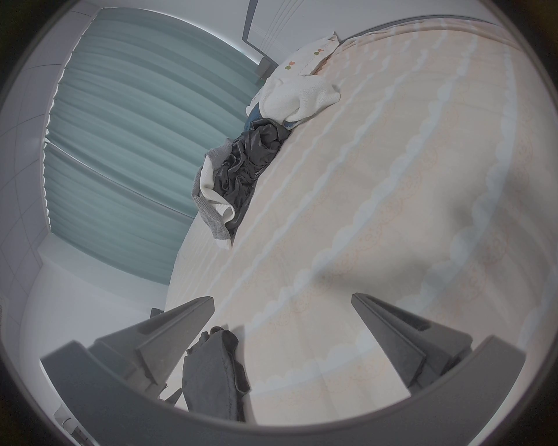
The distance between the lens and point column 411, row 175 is 9.6 cm.
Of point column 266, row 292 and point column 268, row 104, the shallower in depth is point column 266, row 292.
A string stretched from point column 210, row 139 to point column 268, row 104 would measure 127.4 cm.
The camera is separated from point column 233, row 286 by 24.5 cm.
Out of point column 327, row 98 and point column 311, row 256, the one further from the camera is point column 327, row 98.
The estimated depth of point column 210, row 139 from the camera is 124.0 cm.
